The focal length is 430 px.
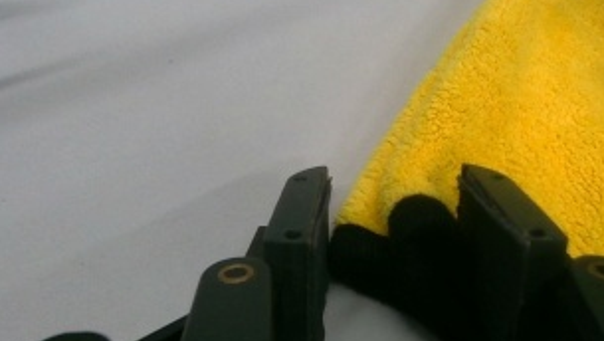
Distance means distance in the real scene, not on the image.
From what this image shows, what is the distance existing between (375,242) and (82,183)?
7.3 cm

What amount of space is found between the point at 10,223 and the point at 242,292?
0.230 ft

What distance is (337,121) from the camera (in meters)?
0.13

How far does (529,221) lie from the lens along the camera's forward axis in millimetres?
70

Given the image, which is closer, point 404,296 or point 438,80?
point 404,296

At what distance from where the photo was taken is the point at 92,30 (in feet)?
0.43

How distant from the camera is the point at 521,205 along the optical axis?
0.07m

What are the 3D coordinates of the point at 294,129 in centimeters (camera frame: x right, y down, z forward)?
(-0.2, -1.2, 12.6)

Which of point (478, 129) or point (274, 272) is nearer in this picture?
point (274, 272)

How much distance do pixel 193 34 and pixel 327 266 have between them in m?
0.09

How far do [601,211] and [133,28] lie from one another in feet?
0.45

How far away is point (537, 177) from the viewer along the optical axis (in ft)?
0.33

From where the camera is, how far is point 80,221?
106mm

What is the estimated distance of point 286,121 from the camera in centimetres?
12.7

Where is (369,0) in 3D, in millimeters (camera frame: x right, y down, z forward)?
(25, -62, 157)

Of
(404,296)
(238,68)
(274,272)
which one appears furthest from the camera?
(238,68)

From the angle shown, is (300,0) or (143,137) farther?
(300,0)

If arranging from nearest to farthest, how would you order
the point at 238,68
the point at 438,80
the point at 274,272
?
1. the point at 274,272
2. the point at 438,80
3. the point at 238,68

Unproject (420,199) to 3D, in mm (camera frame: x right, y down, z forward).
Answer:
(26, 6, 91)

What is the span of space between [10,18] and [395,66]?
0.11m

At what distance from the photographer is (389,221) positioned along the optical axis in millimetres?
91

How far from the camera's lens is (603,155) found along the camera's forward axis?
10.6 centimetres
